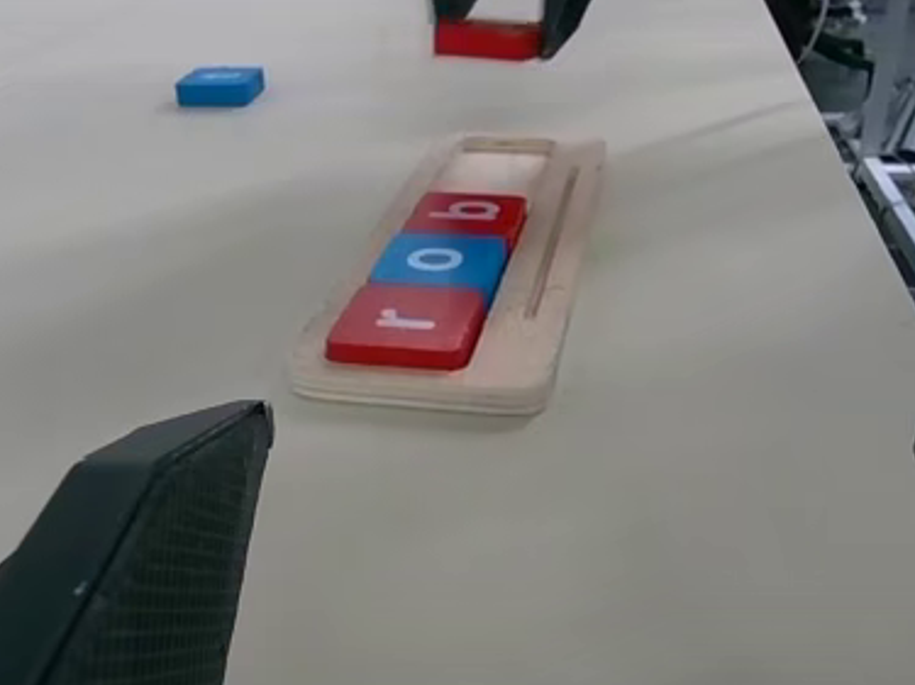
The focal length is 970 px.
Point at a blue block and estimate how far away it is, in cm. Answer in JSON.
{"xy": [420, 259], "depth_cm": 23.8}
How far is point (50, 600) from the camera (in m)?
0.06
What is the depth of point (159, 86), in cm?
41.1
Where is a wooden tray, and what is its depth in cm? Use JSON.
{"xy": [508, 381], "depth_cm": 19.7}
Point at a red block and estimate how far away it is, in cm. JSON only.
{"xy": [389, 325], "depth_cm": 20.9}
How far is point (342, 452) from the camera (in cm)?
18.8
